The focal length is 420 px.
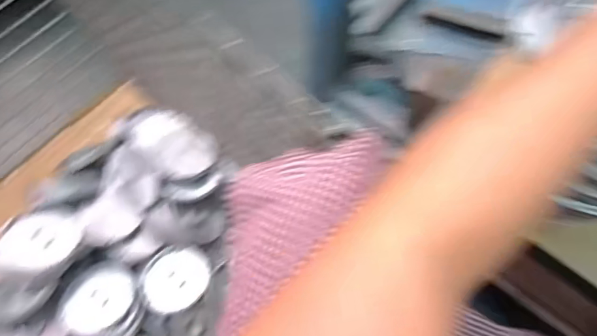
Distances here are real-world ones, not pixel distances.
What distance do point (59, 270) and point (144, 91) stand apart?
1.848 ft

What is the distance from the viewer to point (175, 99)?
50.36 inches

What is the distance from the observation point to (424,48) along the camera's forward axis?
24.01 inches

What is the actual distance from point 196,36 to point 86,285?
760 mm

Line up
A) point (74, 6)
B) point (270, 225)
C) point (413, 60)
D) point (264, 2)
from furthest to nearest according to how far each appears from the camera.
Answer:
point (264, 2) > point (74, 6) > point (413, 60) > point (270, 225)

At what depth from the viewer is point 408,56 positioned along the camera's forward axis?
23.17 inches

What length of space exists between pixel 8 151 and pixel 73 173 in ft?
0.67

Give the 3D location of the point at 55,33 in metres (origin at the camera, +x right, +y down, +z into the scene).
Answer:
(-0.607, -0.336, 1.058)

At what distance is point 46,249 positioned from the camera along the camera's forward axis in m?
0.89

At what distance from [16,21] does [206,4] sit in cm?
49.6

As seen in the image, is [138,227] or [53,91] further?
[53,91]

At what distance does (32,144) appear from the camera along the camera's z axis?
1.12 metres

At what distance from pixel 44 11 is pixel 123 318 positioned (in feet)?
2.46

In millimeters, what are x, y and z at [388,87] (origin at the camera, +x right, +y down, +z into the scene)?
(128, -114, 599)

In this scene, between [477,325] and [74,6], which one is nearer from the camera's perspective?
[477,325]

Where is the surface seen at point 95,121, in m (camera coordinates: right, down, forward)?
(-0.575, -0.130, 1.197)

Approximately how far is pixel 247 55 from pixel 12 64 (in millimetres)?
647

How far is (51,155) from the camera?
1.15 m

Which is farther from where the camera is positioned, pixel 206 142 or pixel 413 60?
pixel 206 142

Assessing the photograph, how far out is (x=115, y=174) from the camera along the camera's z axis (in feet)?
3.37

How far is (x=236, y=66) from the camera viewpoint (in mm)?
1367

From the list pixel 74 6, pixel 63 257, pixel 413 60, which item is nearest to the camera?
pixel 413 60

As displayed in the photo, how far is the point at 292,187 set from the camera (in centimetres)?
36.8
